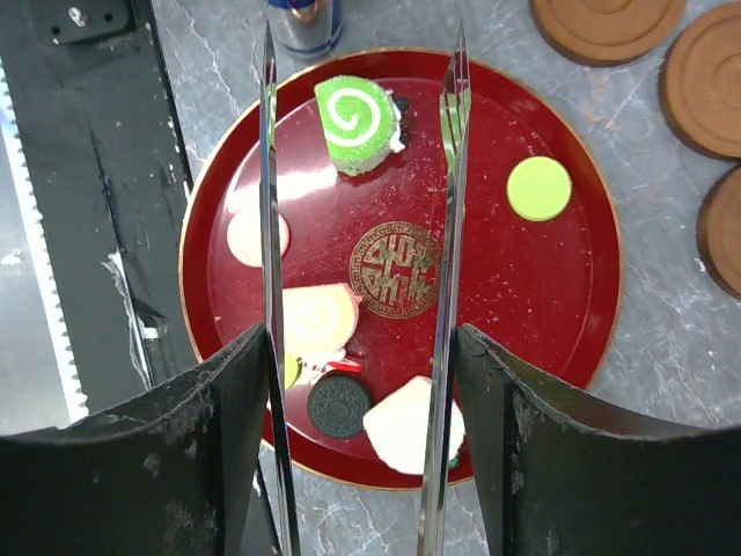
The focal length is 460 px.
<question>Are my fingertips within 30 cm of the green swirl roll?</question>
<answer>Yes</answer>
